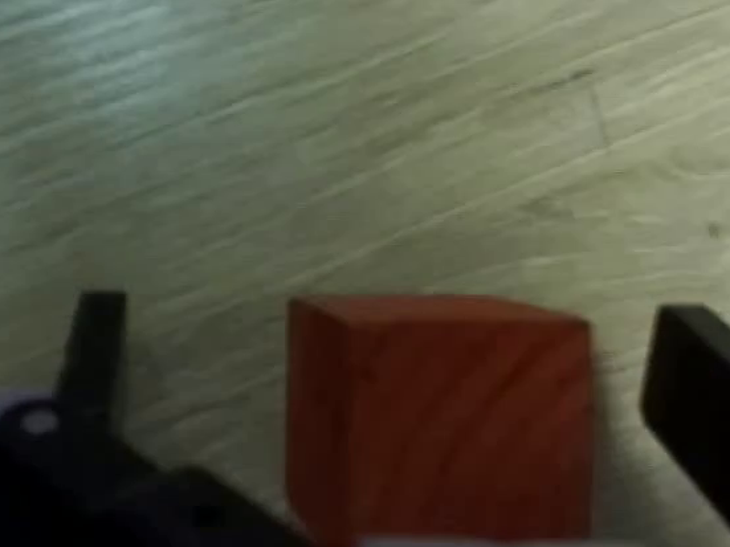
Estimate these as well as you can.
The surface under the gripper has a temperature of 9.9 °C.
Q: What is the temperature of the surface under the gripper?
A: 9.9 °C
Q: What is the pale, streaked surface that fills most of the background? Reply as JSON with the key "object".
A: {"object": "wood-grain surface"}
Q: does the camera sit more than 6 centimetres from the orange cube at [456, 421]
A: Yes
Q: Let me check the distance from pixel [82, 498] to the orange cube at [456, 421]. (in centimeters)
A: About 6.7 centimetres.
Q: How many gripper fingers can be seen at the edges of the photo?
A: Two fingers
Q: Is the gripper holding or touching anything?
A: No, its fingers are open on either side of a block without touching it.
